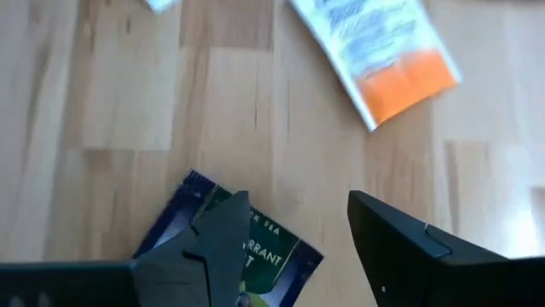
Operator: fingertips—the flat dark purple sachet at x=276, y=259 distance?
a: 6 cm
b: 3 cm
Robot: b
